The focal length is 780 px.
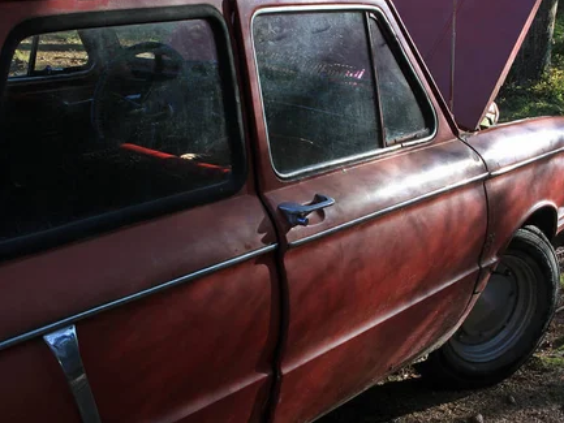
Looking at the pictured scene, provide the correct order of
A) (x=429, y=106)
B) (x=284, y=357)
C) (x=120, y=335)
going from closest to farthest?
(x=120, y=335), (x=284, y=357), (x=429, y=106)

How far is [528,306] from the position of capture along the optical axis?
152 inches

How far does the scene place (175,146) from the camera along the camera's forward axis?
2344 millimetres

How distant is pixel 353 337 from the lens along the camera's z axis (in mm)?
2785

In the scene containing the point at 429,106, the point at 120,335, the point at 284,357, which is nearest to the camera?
the point at 120,335

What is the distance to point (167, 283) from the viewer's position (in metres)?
2.12

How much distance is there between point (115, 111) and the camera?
224cm

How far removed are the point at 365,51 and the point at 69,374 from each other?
1643 mm

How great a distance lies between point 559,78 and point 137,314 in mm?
8468

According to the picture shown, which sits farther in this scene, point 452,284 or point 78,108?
point 452,284

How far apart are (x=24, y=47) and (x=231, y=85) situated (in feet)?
2.02

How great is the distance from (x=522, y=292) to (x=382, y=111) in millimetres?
1441

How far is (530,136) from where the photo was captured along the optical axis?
3.62 meters

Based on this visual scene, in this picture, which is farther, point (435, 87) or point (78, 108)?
point (435, 87)

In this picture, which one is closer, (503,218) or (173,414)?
(173,414)

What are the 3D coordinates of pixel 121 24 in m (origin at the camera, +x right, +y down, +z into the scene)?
(-0.44, -0.52, 2.14)

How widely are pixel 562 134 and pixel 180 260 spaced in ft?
7.96

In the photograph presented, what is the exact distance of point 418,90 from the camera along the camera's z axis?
3.10m

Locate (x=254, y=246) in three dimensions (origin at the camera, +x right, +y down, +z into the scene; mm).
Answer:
(-82, 105, 2337)

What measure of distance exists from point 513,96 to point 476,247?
639 centimetres

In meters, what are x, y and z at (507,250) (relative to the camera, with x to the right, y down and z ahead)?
(1.06, 0.18, 3.63)

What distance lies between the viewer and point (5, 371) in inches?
71.7

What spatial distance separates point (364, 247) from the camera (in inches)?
106
